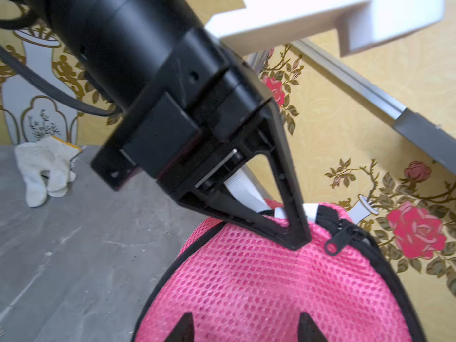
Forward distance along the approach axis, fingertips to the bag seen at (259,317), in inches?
The bag seen at (259,317) is 0.6 inches ahead.
